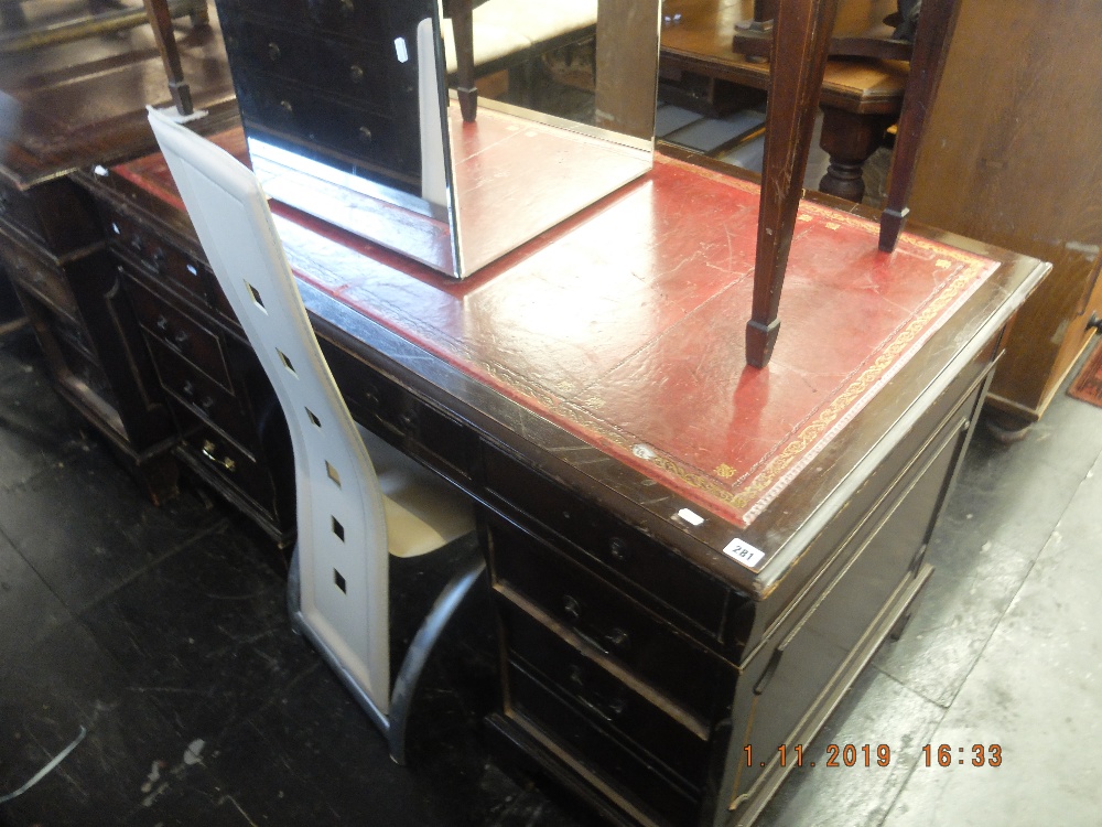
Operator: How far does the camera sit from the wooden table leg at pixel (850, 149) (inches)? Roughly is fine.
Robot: 106 inches
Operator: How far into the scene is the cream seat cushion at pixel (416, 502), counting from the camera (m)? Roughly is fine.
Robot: 2.16 meters
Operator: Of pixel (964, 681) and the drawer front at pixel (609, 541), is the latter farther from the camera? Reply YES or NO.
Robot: NO
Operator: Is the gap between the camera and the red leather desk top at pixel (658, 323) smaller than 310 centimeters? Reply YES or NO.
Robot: YES
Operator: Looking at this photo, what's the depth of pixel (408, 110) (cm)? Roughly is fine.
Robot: 195 centimeters
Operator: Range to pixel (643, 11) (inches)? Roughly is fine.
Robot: 85 inches
